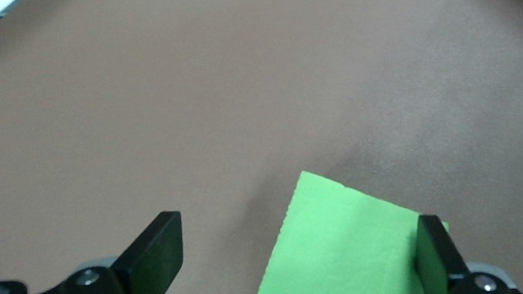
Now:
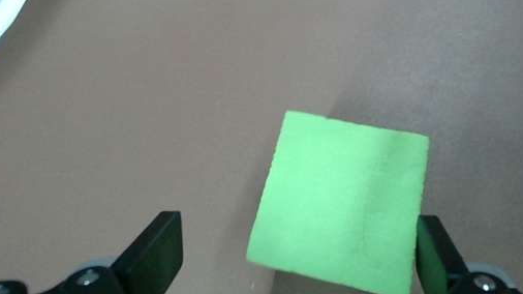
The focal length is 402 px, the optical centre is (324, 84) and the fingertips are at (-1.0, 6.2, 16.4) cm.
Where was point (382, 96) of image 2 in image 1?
[391, 154]
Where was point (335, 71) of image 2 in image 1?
[348, 117]
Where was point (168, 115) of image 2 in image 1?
[173, 121]
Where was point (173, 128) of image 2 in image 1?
[175, 136]
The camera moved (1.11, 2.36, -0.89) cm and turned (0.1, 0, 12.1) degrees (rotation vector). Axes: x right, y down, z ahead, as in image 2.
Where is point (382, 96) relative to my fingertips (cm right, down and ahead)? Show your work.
In image 1: (391, 154)
Lens distortion: small
Without the rotation = (391, 154) rotated by (-0.1, 0, -12.1) degrees = (404, 139)
Parallax in y = 139 - 96 = 43 px
Pixels from centre = 139 - 84 = 55 px
Depth = (focal length × move down - pixels from centre × move ahead) / parallax = (402 × 2.36 - 55 × (-0.89)) / 43 = (948.72 - (-48.95)) / 43 = 997.67 / 43 = 23.2 cm
Right of the camera = (x - centre x) × depth / focal length = (382 - 324) × 23.2 / 402 = 3.3 cm
Down from the camera = (y - centre y) × depth / focal length = (96 - 84) × 23.2 / 402 = 0.7 cm
Offset = (right, down, depth) - fingertips = (3.3, 0.7, 23.2) - (-1.0, 6.2, 16.4) = (4.3, -5.5, 6.8) cm
Between the fingers? no
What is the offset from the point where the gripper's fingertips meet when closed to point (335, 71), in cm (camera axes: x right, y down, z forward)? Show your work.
In image 1: (348, 117)
Lens distortion: small
Without the rotation = (348, 117) rotated by (-0.1, 0, -12.1) degrees = (354, 112)
Parallax in y = 112 - 71 = 41 px
Pixels from centre = 112 - 84 = 28 px
Depth = (focal length × move down - pixels from centre × move ahead) / parallax = (402 × 2.36 - 28 × (-0.89)) / 41 = (948.72 - (-24.92)) / 41 = 973.64 / 41 = 23.7 cm
Right of the camera = (x - centre x) × depth / focal length = (335 - 324) × 23.7 / 402 = 0.6 cm
Down from the camera = (y - centre y) × depth / focal length = (71 - 84) × 23.7 / 402 = -0.8 cm
Offset = (right, down, depth) - fingertips = (0.6, -0.8, 23.7) - (-1.0, 6.2, 16.4) = (1.6, -7.0, 7.3) cm
Between the fingers? no
